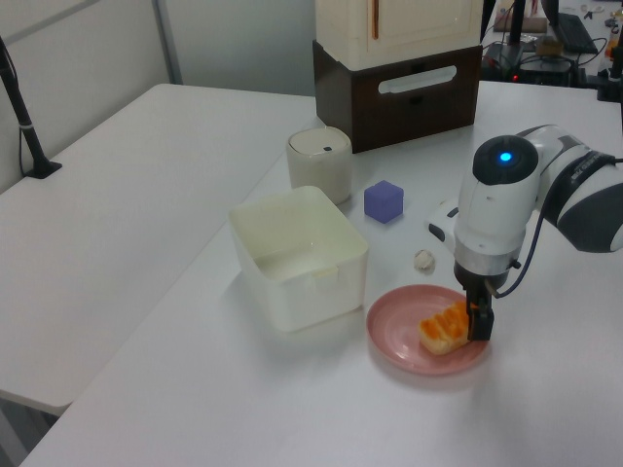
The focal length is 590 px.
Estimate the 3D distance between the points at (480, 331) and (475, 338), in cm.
2.0
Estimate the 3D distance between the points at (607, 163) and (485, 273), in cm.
19.7
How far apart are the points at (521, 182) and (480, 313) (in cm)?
24.2
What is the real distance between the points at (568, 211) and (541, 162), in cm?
6.5
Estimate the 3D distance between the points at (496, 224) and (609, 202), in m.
0.121
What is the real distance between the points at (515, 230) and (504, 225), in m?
0.021
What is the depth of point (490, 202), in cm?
66.9
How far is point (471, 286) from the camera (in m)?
0.819
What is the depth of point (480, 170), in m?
0.667
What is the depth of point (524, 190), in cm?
65.4
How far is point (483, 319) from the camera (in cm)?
82.1
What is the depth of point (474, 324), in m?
0.830
